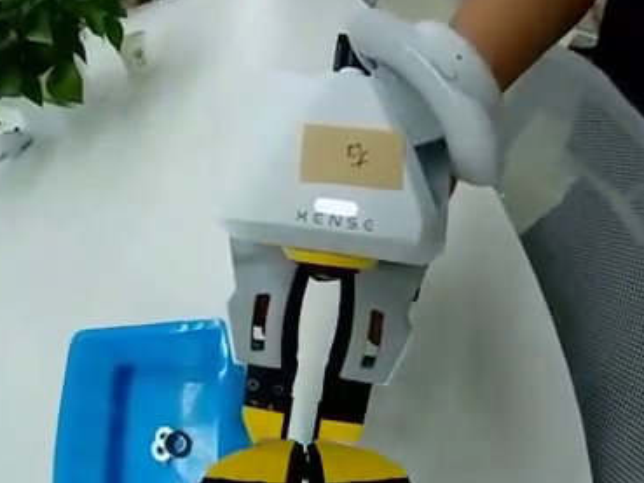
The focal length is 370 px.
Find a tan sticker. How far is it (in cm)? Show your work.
Position in the image: (348, 156)
Opposite edges: (303, 153), (404, 160)
Span in pixels = sqrt((404 - 303)^2 + (160 - 153)^2) = 101 px
True span ≈ 2.5 cm
Depth = focal length * true span / span in pixels = 370 * 2.5 / 101 = 9.2 cm
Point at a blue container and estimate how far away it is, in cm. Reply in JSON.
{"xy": [142, 382], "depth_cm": 25.3}
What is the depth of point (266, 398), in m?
0.166
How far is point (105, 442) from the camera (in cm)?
22.1
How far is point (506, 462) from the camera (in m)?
0.196
